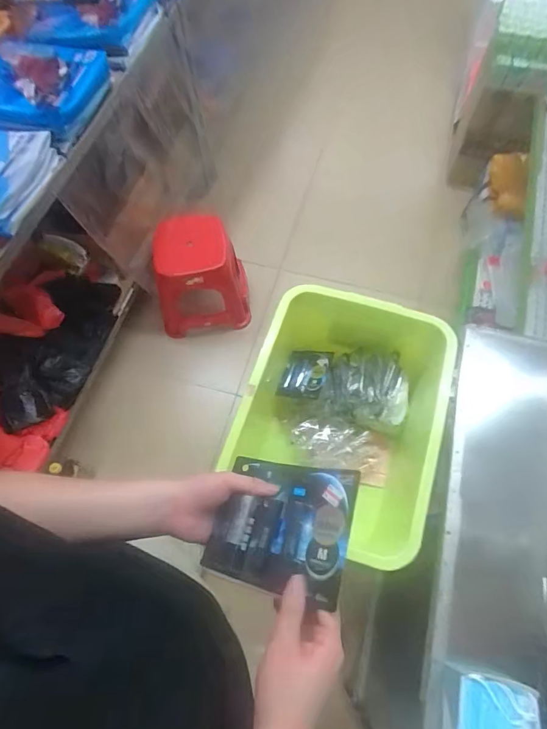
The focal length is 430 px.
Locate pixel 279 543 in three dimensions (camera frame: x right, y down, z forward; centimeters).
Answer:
(0.7, 19.0, 45.4)

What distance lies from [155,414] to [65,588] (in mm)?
1240

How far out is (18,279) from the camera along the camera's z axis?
1.339 meters

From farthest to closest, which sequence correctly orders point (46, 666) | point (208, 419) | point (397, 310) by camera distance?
1. point (208, 419)
2. point (397, 310)
3. point (46, 666)

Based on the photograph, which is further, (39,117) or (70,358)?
(70,358)

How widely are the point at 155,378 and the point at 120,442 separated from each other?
0.290m

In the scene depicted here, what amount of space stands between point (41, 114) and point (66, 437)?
112.4 centimetres

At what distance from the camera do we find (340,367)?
102.6cm

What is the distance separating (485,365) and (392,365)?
0.192 metres

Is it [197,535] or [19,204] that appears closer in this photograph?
[197,535]

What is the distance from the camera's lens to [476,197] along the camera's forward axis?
1883 mm

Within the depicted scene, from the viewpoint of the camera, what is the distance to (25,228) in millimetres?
1044

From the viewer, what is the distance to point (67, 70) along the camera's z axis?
1092 mm

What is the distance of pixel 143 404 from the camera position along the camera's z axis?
5.668ft

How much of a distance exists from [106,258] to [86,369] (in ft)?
1.346

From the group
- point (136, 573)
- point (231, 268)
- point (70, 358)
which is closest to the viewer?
point (136, 573)

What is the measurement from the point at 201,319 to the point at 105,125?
706 millimetres

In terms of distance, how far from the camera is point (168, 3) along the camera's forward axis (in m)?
1.195

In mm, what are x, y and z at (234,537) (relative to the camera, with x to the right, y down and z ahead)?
(-43, 189, 468)

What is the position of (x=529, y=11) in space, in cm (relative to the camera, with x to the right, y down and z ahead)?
(110.4, -152.5, 184.3)

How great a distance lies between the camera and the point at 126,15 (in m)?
1.262

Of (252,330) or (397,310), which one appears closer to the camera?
(397,310)

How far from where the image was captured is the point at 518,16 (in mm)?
1808
